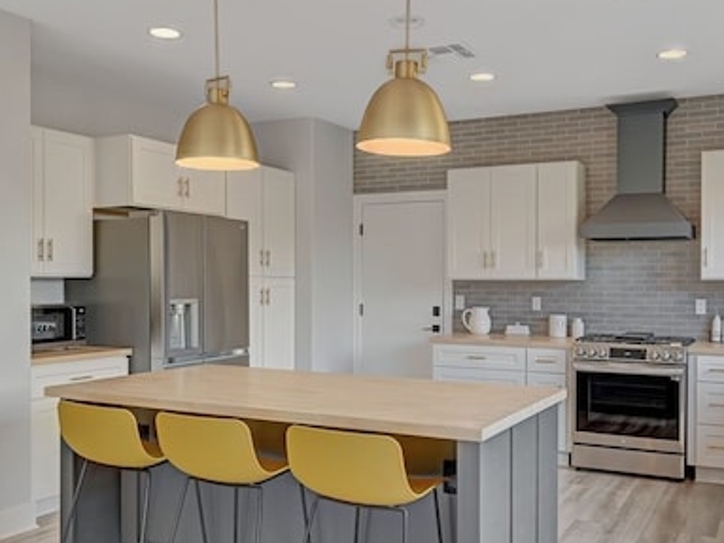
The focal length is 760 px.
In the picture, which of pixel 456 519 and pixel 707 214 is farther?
pixel 707 214

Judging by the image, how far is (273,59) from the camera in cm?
467

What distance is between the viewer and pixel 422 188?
6.60 meters

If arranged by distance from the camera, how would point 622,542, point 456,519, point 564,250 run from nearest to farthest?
point 456,519 → point 622,542 → point 564,250

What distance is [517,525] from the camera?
2.54 metres

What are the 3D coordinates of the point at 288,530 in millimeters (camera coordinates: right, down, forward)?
(-273, 966, 2825)

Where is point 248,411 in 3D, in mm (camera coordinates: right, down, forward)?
(-372, 460, 2502)

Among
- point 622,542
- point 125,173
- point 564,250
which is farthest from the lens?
point 564,250

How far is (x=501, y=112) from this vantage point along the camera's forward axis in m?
6.11

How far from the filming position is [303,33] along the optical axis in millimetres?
4163

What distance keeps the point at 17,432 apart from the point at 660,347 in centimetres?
392

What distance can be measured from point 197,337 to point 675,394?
125 inches

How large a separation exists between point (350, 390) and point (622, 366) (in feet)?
9.54

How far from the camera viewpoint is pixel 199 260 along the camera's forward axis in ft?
16.5

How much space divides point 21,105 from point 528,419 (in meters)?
3.05

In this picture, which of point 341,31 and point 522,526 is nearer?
point 522,526

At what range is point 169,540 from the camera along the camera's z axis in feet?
9.99

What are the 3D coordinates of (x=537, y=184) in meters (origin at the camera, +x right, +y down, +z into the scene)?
(1.34, -0.66, 5.77)

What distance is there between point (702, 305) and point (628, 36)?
2.30 m

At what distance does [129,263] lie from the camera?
15.5ft

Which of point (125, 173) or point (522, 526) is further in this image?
point (125, 173)

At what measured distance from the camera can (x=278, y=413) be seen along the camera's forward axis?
8.07ft

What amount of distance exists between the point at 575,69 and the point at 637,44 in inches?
22.5
